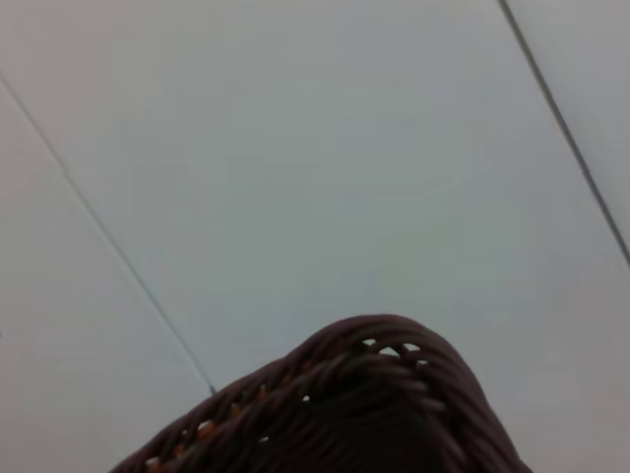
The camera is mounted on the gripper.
<question>Please tell me the depth of the spot at (629, 152) as seen from the camera.
a: 12.6 centimetres
b: 20.4 centimetres
c: 33.1 centimetres
d: 7.8 centimetres</question>
<answer>c</answer>
<question>What's the depth to the spot at (295, 249)?
a: 27.5 centimetres
b: 47.0 centimetres</question>
<answer>b</answer>
<question>What depth would a depth sensor at the camera report for the spot at (351, 237)?
a: 72.8 centimetres
b: 44.0 centimetres</question>
<answer>b</answer>
<question>How far is the spot at (141, 419) from me, looking through this camera?
a: 68.1 centimetres
b: 47.7 centimetres
c: 33.4 centimetres</question>
<answer>a</answer>
<question>Guess how far the spot at (204, 218) is from the lens.
a: 50.1 centimetres
b: 79.8 centimetres
c: 127.1 centimetres
d: 31.4 centimetres</question>
<answer>a</answer>
<question>So which is further, the spot at (47, 356) or the spot at (456, 37)?
a: the spot at (47, 356)
b: the spot at (456, 37)</question>
<answer>a</answer>
<question>What is the true 3D distance from the spot at (295, 249) to the spot at (629, 152)?
a: 21.6 centimetres
b: 10.4 centimetres
c: 44.7 centimetres</question>
<answer>a</answer>
